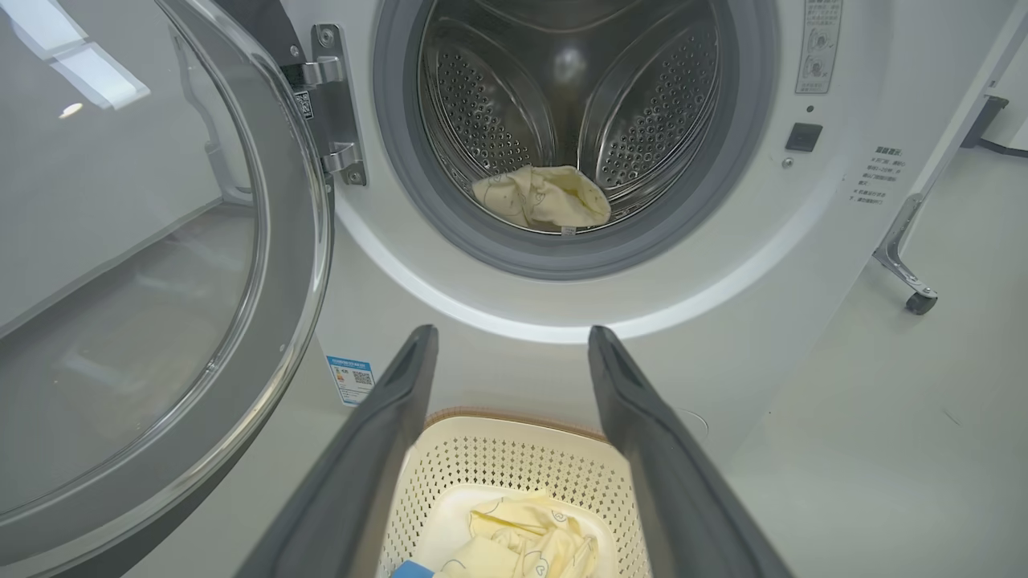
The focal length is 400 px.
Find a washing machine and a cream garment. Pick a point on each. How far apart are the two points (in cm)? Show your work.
Washing machine: at (251, 143), depth ≈ 24.6 cm
Cream garment: at (533, 195), depth ≈ 46.9 cm
Difference across the image ≈ 19.1 cm
Depth difference = 46.9 - 24.6 = 22.3 cm
Distance = √(difference across the image² + depth difference²) = √(19.1² + 22.3²) = 29.4 cm
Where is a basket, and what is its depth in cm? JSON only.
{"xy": [479, 460], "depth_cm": 50.9}
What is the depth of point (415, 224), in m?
0.420
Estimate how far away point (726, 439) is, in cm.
51.9
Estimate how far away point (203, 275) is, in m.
0.267
